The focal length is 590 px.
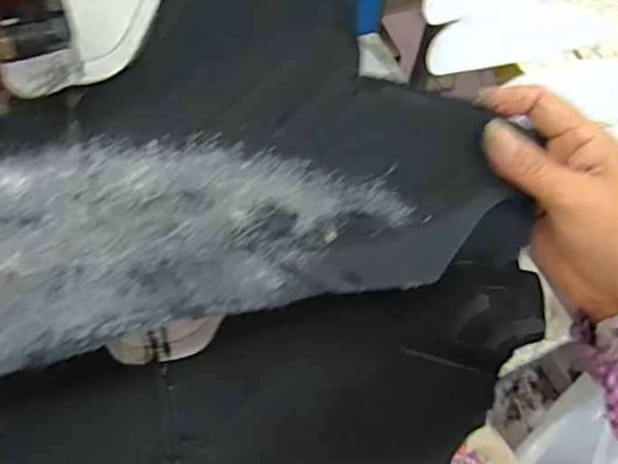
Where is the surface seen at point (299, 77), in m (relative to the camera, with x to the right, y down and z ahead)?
(-0.005, -0.080, 0.293)

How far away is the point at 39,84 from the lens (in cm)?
27.0

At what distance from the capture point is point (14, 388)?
0.379 metres

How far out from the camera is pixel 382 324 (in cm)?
40.5

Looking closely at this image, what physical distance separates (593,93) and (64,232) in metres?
0.472

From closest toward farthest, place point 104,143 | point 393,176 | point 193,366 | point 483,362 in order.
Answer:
point 104,143 → point 393,176 → point 193,366 → point 483,362

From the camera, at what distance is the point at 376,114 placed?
0.992 feet

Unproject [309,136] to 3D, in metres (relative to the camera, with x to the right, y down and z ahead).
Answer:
(0.000, -0.050, 0.298)

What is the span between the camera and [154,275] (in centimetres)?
26.7

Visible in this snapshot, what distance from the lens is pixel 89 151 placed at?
27.2 centimetres

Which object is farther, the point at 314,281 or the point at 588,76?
the point at 588,76

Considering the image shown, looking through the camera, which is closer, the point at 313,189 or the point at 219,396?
the point at 313,189

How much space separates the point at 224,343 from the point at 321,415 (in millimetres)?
80

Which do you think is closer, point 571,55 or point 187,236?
point 187,236

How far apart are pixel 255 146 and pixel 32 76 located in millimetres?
109

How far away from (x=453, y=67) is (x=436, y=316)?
0.798 feet

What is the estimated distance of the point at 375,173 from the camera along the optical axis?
0.303 meters

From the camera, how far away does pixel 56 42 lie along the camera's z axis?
0.211 metres

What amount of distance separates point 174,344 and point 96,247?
0.365 ft

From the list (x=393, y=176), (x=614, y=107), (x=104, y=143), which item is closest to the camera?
(x=104, y=143)

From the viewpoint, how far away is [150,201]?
27.8cm

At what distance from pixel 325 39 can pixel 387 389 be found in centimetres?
23.6

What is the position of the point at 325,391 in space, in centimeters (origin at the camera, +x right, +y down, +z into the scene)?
(1.1, 10.0, 39.7)
